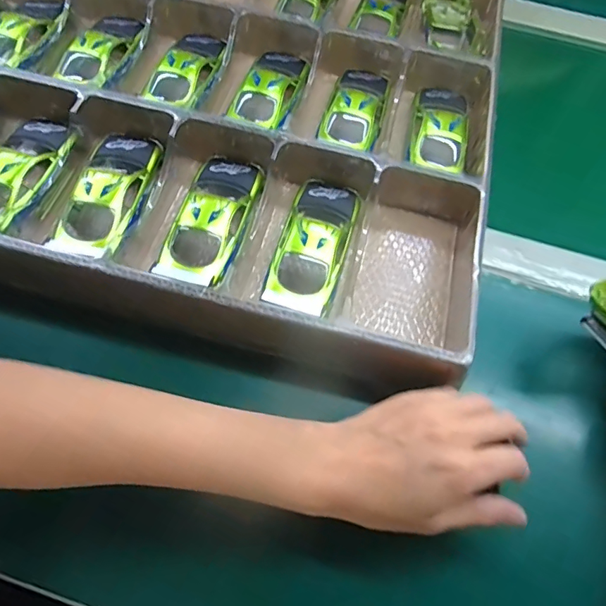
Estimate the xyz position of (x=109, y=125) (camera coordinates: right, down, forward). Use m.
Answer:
(-0.163, -0.150, 0.392)

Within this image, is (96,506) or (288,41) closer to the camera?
(96,506)

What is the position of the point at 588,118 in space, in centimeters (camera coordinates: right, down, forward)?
(33.5, -21.8, 54.7)

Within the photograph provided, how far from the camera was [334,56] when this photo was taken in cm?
44.8

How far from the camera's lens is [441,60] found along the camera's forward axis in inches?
16.93

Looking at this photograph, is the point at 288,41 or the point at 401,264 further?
the point at 288,41

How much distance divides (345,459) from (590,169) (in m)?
0.440

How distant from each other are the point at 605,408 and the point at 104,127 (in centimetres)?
44.5

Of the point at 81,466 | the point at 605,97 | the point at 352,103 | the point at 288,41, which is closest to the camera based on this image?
the point at 81,466

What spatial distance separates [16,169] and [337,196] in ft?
0.791

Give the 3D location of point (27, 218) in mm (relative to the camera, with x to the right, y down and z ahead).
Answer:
(-206, -63, 347)

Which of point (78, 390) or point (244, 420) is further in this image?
point (244, 420)

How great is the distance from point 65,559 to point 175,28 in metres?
0.465

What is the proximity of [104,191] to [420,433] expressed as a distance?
271 mm

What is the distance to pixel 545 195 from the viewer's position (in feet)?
1.682

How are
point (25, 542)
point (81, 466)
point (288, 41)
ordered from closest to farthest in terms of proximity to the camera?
point (81, 466), point (25, 542), point (288, 41)

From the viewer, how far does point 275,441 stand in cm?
26.3

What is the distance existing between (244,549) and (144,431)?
0.583ft

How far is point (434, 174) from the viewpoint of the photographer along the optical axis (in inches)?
14.05

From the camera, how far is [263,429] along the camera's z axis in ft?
0.865

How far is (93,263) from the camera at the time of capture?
296 millimetres

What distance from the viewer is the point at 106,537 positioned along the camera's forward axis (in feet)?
1.107

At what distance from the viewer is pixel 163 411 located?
0.250 metres
